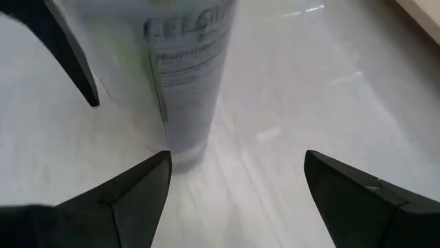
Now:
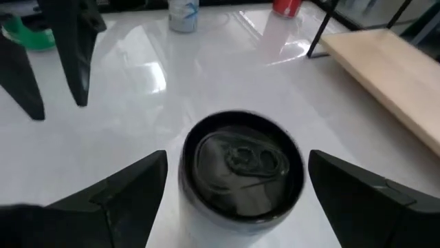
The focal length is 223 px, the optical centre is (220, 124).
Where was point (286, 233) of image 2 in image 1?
[268, 142]
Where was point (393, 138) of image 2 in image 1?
[412, 60]
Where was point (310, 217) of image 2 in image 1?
[298, 130]
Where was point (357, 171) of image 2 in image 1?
on the gripper
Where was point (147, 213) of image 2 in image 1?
on the gripper
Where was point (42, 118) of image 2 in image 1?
moved
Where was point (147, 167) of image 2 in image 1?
on the gripper
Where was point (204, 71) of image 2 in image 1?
out of view
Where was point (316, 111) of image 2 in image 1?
[324, 25]
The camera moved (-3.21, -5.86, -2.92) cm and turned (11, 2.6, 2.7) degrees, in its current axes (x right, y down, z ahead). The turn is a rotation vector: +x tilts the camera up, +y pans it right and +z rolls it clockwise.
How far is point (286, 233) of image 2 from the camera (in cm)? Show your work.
In image 1: (268, 142)
Lens distortion: small
Corrected for the turn = (268, 142) rotated by (-11, -2.6, -2.7) degrees = (261, 184)
Parallax in y = 184 − 233 = -49 px
Pixels from centre = 184 − 124 = 60 px
Depth = (focal length × move down − pixels from centre × move ahead) / parallax = (223 × (-5.86) − 60 × (-2.92)) / (-49) = (-1306.78 − (-175.2)) / (-49) = -1131.58 / (-49) = 23.1 cm
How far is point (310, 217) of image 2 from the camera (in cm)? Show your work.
In image 1: (298, 130)
Lens distortion: small
Corrected for the turn = (298, 130) rotated by (-11, -2.6, -2.7) degrees = (290, 170)
Parallax in y = 170 − 217 = -47 px
Pixels from centre = 170 − 124 = 46 px
Depth = (focal length × move down − pixels from centre × move ahead) / parallax = (223 × (-5.86) − 46 × (-2.92)) / (-47) = (-1306.78 − (-134.32)) / (-47) = -1172.46 / (-47) = 24.9 cm
